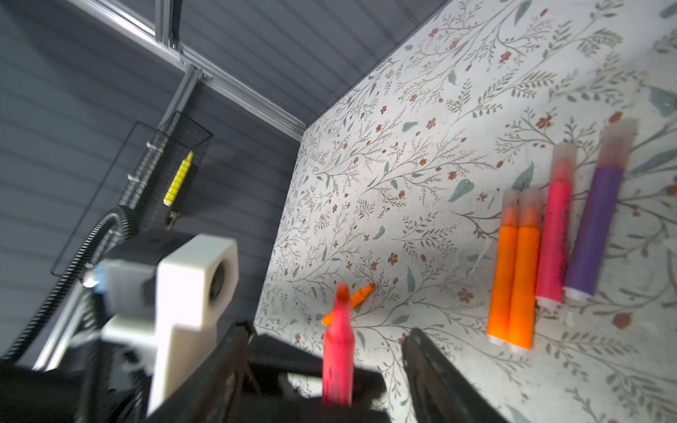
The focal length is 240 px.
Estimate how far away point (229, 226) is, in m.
0.698
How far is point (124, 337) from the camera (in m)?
0.101
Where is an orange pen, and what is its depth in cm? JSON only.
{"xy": [501, 294], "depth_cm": 20.8}
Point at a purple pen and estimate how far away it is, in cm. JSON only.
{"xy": [574, 291], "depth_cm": 17.2}
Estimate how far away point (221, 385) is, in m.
0.073
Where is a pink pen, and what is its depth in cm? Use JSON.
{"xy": [339, 337], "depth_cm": 10.6}
